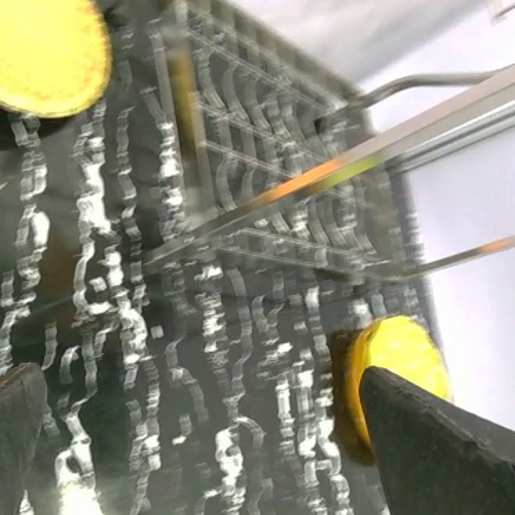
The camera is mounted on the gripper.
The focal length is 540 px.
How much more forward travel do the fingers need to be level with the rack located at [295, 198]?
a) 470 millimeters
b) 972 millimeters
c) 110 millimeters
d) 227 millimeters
d)
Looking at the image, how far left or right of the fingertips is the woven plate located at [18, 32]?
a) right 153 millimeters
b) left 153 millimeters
b)
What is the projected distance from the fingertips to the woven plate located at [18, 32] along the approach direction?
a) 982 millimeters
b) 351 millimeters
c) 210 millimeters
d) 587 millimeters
b)
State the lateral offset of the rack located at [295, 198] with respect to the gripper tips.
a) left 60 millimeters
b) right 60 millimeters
b)
